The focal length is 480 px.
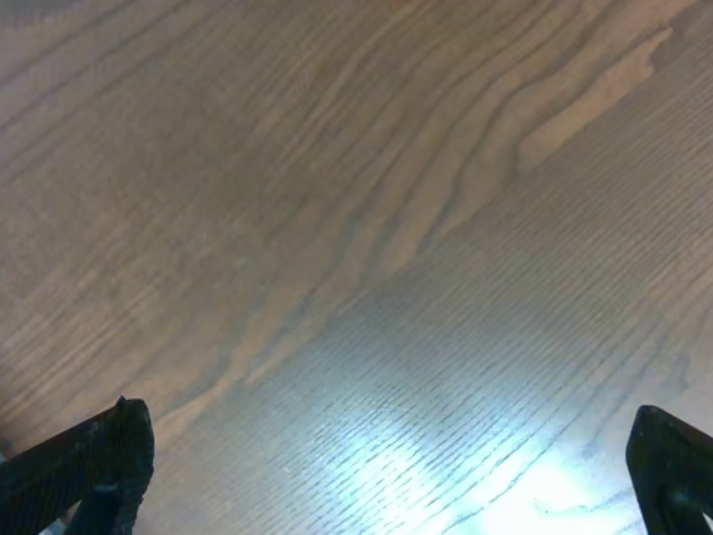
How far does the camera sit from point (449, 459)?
320mm

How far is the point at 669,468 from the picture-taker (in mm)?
79

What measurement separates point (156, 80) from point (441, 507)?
0.331 metres

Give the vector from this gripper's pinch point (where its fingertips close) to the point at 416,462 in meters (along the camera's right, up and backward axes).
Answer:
(0.035, -0.097, -0.227)

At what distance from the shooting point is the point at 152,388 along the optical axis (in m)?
0.326

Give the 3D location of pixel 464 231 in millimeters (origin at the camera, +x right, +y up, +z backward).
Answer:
(68, 23, -299)

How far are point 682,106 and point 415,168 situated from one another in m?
0.169

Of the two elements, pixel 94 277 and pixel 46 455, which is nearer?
pixel 46 455

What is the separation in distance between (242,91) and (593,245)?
23.8 centimetres

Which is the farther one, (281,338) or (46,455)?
(281,338)

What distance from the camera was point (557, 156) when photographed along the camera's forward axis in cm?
28.9

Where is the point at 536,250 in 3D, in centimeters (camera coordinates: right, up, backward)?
(11.5, 1.1, -29.8)

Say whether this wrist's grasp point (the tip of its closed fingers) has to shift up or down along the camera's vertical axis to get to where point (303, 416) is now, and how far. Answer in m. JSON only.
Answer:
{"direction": "down", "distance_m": 0.064}

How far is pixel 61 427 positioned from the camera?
13.17 inches

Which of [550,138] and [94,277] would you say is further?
[94,277]

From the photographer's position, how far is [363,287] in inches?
12.12

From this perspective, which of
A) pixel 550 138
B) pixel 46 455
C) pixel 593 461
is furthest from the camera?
pixel 593 461

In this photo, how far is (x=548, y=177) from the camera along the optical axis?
291 mm

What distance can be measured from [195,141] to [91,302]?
4.89 inches

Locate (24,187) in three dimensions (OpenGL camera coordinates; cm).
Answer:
(-20.7, 5.0, -31.4)

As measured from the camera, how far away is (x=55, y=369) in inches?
12.95

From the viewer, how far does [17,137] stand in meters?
0.310

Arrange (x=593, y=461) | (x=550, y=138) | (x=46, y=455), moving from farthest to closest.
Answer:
(x=593, y=461), (x=550, y=138), (x=46, y=455)

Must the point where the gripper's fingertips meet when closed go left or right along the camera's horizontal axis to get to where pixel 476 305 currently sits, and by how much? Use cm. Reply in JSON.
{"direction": "right", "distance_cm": 7.1}

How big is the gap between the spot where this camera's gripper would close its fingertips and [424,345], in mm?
220

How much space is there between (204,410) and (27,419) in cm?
11.9
